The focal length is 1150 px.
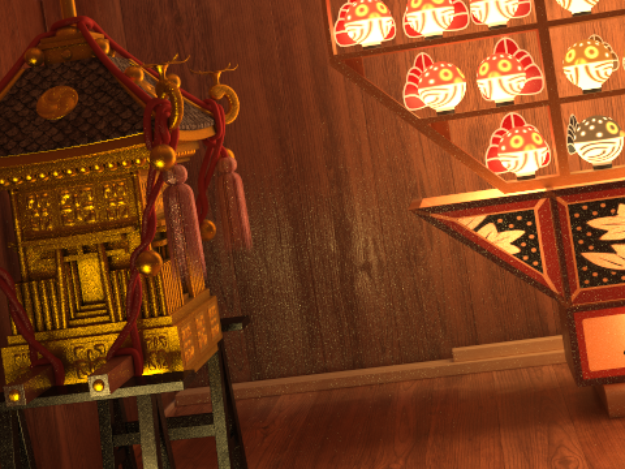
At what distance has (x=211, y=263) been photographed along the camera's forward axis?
408 centimetres

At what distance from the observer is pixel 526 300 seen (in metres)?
3.95

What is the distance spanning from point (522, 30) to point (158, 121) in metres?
1.40

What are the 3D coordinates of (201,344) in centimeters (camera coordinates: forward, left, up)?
(252, 24, -24)

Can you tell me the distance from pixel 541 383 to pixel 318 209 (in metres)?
0.96

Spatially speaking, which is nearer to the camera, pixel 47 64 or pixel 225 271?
pixel 47 64

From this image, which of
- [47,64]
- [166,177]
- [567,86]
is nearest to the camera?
[166,177]

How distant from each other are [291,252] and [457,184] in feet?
2.05

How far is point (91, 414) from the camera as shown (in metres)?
3.24

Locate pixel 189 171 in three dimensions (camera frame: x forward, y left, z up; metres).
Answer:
(4.05, 0.43, 0.22)

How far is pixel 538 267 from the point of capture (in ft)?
10.5

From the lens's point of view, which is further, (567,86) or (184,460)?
(567,86)

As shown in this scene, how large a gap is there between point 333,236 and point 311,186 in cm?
19

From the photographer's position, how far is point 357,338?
404cm

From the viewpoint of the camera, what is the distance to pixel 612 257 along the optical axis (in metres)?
3.16

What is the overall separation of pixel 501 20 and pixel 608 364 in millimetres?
1001

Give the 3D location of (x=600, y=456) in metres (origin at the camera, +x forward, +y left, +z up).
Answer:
(2.84, -0.69, -0.53)

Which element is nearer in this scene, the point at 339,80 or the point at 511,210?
the point at 511,210

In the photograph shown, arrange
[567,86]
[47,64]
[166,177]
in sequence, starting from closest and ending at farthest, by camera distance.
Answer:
[166,177]
[47,64]
[567,86]

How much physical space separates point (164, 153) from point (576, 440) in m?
1.41

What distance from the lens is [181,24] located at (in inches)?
157

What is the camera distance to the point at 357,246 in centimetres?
400

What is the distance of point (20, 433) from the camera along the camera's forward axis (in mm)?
2324
